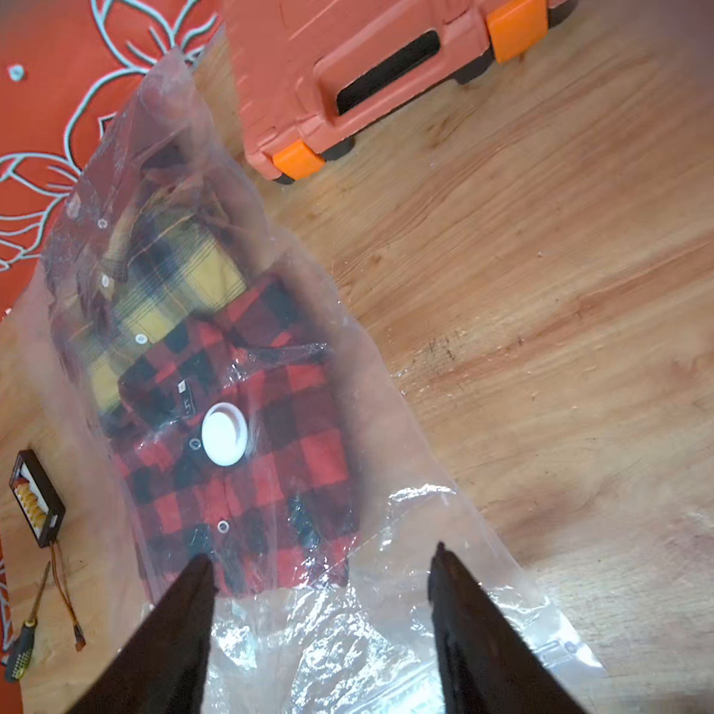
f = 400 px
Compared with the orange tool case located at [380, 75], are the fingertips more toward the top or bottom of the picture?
bottom
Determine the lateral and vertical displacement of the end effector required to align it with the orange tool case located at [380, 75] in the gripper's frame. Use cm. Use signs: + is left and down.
(-4, -13)
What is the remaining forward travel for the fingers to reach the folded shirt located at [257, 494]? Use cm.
20
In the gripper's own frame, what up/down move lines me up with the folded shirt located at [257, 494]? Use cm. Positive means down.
18
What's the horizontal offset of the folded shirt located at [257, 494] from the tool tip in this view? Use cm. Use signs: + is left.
6
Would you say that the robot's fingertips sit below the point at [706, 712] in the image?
no
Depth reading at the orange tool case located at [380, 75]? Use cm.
32
